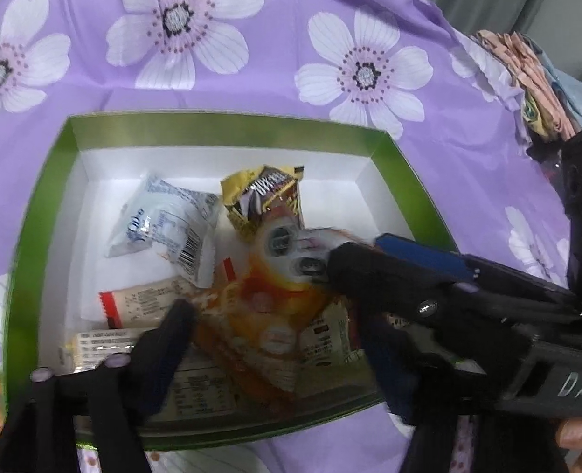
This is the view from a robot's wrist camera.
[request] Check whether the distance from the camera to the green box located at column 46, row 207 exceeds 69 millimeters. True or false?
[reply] true
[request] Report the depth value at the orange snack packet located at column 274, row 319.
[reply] 116 millimeters.
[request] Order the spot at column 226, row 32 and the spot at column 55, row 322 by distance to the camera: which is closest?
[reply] The spot at column 55, row 322 sits closer.
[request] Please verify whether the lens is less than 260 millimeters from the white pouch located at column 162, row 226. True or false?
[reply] true
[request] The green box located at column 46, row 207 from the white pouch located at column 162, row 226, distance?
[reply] Close to 77 millimeters.
